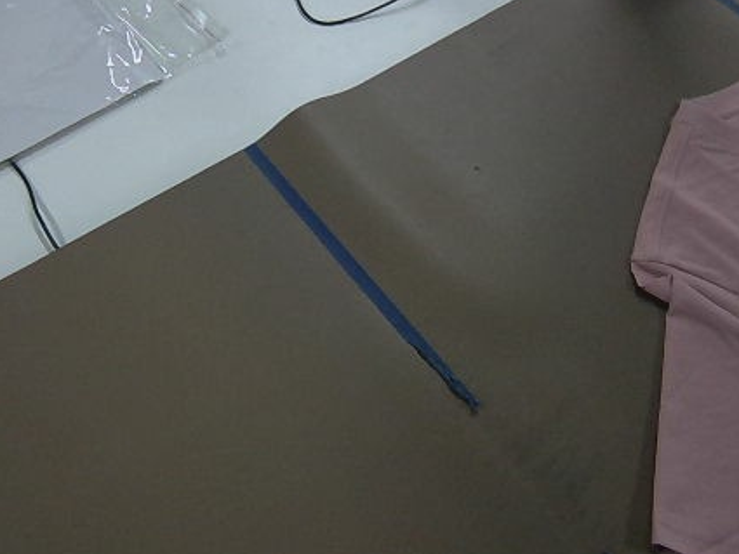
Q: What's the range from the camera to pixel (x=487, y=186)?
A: About 57.4 centimetres from the camera.
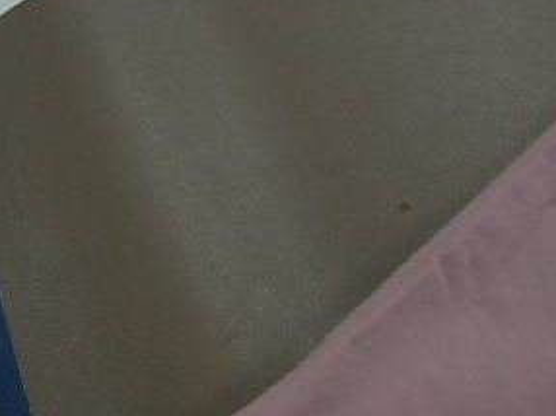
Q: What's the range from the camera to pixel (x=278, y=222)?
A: About 25.8 centimetres from the camera.
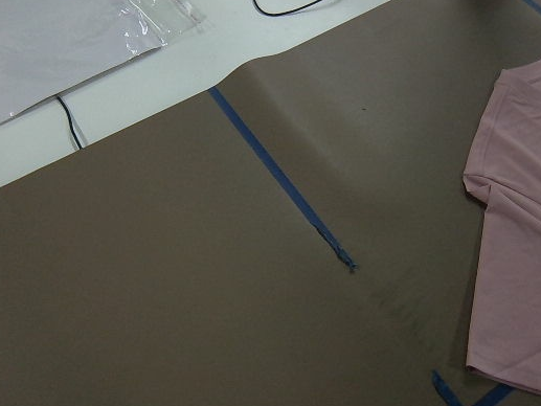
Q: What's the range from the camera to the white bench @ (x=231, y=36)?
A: About 72.1 centimetres from the camera.
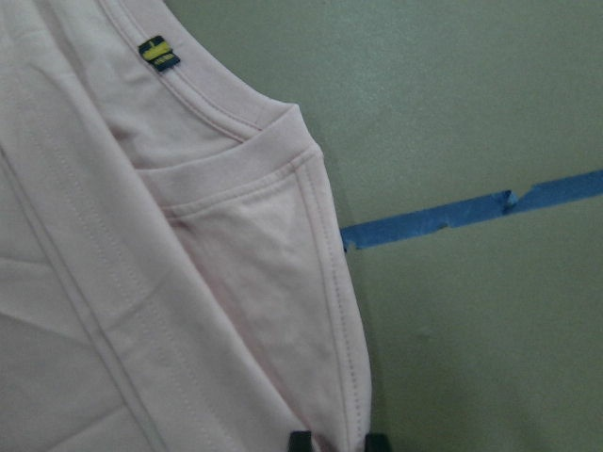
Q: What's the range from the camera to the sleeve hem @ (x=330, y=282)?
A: About 16.4 centimetres from the camera.
